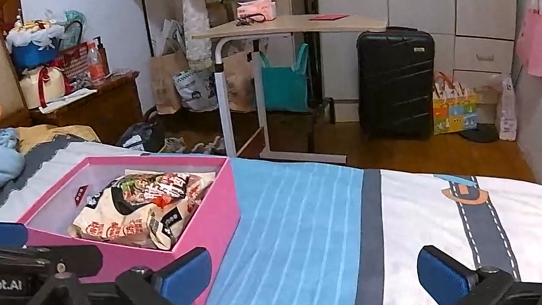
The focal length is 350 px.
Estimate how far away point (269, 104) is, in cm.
158.2
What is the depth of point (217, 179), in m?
0.45
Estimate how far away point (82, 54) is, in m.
1.22
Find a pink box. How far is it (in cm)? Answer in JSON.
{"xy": [48, 218], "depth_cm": 42.6}
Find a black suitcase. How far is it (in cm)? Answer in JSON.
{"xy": [396, 58], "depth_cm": 149.3}
